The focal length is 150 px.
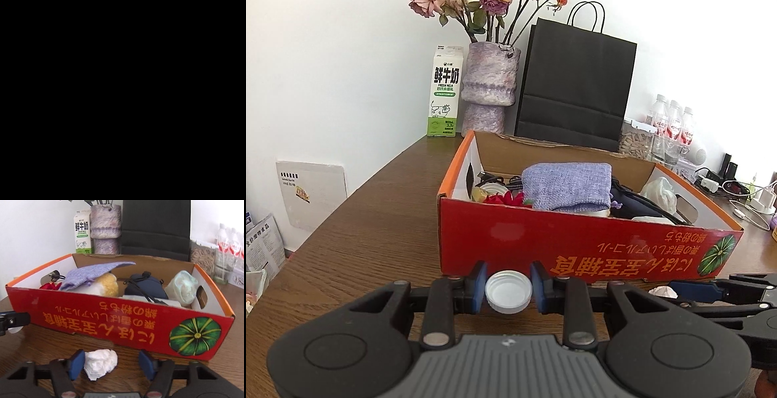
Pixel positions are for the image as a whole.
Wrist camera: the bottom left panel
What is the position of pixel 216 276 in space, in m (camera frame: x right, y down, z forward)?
(0.339, -0.090, 0.441)

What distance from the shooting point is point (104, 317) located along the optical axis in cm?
15.9

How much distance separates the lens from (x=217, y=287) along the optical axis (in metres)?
0.18

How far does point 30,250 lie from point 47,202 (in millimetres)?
361

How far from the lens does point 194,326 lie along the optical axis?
0.439 ft

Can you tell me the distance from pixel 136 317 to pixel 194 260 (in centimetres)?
45.7

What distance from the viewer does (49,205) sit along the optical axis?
2.102 feet

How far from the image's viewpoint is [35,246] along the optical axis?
795 mm

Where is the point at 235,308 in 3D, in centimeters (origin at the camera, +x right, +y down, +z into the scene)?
(28.0, 1.3, 28.0)

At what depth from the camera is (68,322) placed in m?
0.18

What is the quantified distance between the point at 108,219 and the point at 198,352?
53.5 centimetres

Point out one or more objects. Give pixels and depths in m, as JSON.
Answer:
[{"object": "crumpled white tissue", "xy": [100, 362], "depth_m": 0.135}]

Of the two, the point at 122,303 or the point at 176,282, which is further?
the point at 176,282

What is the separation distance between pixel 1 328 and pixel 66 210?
76.1 centimetres

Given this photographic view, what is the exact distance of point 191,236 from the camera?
0.54 m

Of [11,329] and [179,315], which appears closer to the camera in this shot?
[179,315]

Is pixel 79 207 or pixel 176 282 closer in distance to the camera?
pixel 176 282

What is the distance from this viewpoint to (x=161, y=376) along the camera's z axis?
0.07m
